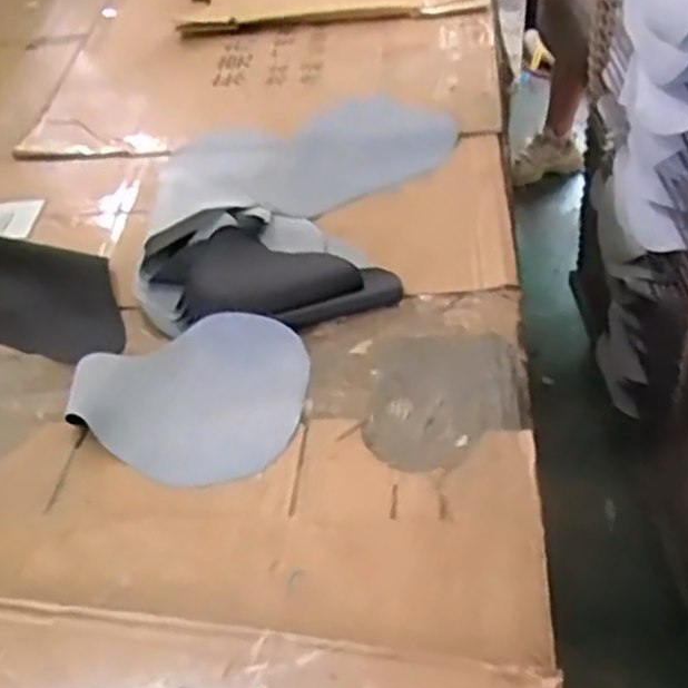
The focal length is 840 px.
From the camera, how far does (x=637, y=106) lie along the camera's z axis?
4.061 ft

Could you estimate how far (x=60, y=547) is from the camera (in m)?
0.813

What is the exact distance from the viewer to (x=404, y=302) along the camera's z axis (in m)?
1.079

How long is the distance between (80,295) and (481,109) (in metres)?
0.741

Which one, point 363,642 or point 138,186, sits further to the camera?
point 138,186

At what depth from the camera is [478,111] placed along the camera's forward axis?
1449mm

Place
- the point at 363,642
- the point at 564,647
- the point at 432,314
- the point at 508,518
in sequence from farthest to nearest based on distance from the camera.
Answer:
the point at 564,647
the point at 432,314
the point at 508,518
the point at 363,642

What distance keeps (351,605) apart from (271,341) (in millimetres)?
375

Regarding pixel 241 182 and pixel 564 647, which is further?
pixel 564 647

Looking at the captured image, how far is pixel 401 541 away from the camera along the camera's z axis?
788 millimetres

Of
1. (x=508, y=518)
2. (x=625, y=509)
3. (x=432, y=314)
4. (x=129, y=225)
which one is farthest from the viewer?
(x=625, y=509)

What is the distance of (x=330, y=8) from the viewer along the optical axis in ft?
5.711

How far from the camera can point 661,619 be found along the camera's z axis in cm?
156.7

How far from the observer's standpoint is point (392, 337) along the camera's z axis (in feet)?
3.394

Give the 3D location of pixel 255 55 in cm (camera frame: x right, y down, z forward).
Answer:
(-16.8, -54.8, 161.5)

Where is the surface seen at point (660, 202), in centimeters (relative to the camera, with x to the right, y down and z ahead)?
(48.2, -21.6, 128.8)

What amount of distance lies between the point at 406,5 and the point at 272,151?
594 mm

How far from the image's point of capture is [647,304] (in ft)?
4.908

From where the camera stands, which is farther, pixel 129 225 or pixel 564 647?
pixel 564 647

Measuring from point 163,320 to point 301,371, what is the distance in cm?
21.8

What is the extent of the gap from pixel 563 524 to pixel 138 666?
116.9cm

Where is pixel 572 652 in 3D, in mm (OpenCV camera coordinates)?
(403, 544, 1472)

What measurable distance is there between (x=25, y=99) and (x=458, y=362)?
1.104m
